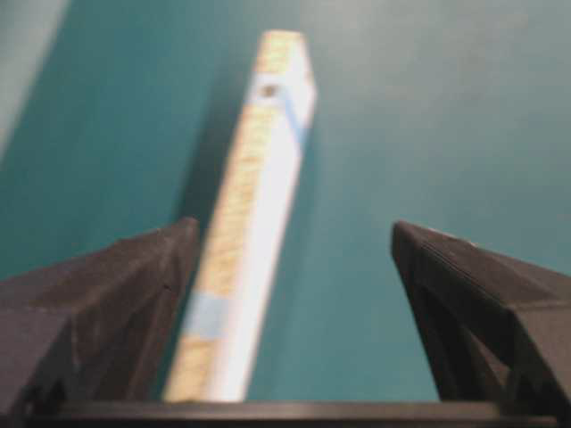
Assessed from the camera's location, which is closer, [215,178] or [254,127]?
[254,127]

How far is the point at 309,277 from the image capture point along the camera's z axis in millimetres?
296

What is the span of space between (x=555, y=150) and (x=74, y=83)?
0.289 meters

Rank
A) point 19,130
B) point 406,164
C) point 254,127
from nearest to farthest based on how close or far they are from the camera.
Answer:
point 254,127 → point 406,164 → point 19,130

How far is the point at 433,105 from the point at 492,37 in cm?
5.8

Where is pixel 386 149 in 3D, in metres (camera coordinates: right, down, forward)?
(0.061, -0.034, 0.313)

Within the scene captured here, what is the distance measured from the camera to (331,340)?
0.284 m

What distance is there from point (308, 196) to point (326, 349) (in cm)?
8.2

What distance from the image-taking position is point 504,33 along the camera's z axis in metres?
0.329

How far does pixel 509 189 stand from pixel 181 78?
20.1cm

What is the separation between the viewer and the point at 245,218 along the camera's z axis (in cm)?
25.3

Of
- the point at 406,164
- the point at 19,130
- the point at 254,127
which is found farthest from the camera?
the point at 19,130

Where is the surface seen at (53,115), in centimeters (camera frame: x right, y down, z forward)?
(-14.0, -6.0, 35.9)

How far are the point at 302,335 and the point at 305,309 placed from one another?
0.043 feet

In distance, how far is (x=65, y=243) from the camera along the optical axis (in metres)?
0.326

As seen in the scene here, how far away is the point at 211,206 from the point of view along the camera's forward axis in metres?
0.317

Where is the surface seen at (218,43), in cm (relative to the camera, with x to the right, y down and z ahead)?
(-3.6, -10.4, 35.4)

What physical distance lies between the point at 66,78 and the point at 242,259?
20.1 centimetres

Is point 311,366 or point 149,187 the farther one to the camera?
point 149,187

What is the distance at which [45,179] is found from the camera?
34.4 cm

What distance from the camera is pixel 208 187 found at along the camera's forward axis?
1.056ft

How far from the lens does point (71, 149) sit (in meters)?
0.348

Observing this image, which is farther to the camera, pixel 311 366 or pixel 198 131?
pixel 198 131
